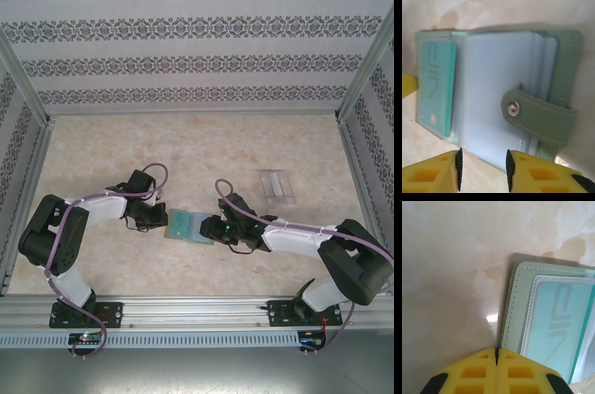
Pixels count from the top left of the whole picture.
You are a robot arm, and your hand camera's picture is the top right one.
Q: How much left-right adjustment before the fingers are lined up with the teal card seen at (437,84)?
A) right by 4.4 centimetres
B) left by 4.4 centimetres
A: B) left by 4.4 centimetres
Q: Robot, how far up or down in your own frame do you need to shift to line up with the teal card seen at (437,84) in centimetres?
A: Up by 1.9 centimetres.
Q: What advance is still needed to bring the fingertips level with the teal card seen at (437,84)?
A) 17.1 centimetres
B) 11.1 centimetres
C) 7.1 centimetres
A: C) 7.1 centimetres
